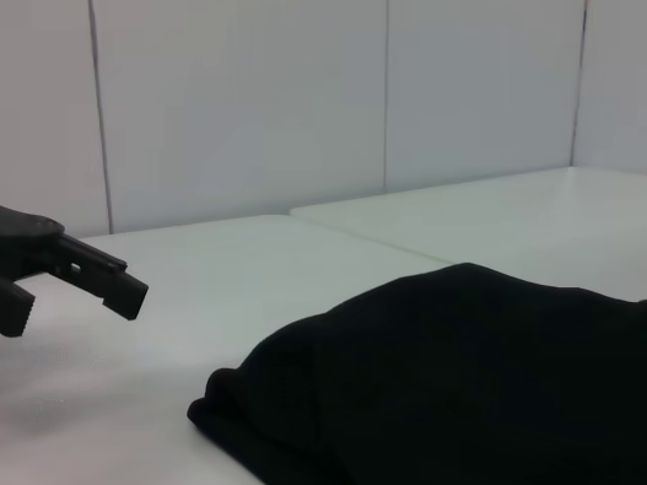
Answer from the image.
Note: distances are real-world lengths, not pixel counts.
distance from pixel (502, 354) to pixel (34, 318) is roughly 0.350m
Between pixel (4, 188) and pixel (576, 404), the greater distance from the camera belongs to pixel (4, 188).
As the crow flies, pixel (217, 178) to pixel (4, 188) is 0.239m.
